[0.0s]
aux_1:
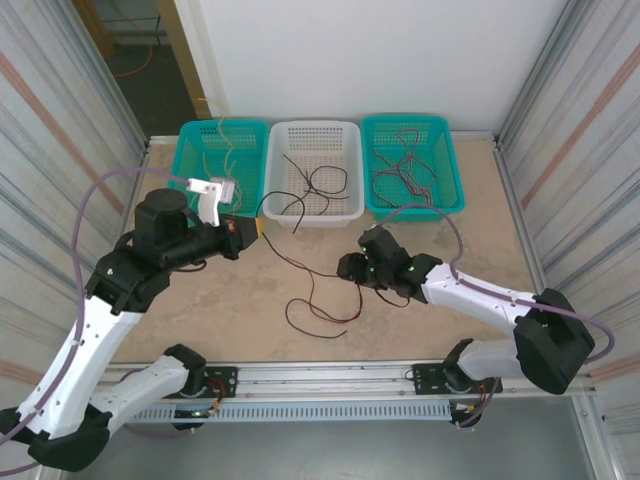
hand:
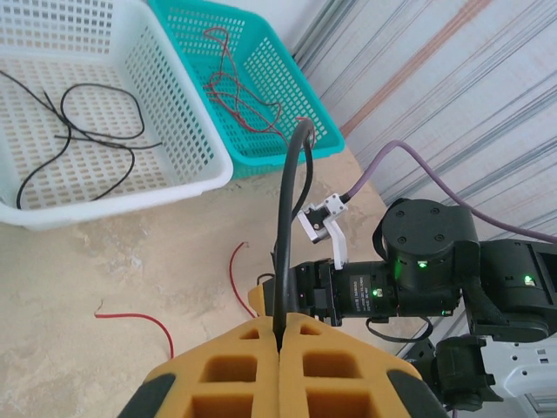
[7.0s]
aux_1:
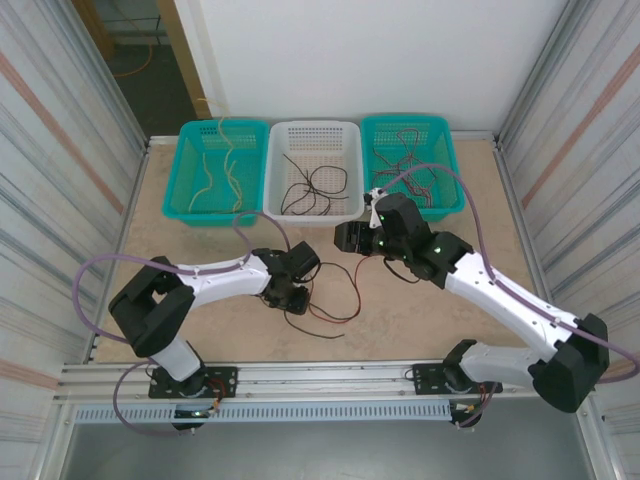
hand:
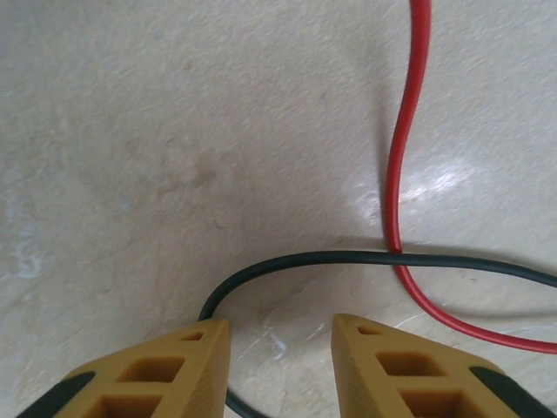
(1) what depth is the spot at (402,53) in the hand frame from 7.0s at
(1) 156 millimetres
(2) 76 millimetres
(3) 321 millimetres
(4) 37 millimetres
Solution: 2
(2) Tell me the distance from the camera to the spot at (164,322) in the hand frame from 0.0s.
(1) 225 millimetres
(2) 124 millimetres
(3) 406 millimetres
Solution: 3
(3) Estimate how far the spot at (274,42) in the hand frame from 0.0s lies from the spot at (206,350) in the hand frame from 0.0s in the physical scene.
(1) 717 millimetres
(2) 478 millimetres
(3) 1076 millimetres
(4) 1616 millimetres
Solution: 1
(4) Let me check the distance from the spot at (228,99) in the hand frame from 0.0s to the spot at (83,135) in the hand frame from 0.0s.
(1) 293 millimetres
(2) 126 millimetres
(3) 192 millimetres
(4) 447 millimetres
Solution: 1
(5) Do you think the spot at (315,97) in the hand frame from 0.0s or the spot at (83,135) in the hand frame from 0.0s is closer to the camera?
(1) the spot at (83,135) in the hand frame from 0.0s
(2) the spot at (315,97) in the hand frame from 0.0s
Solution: 1
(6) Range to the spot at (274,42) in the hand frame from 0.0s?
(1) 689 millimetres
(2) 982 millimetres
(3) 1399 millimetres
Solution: 1
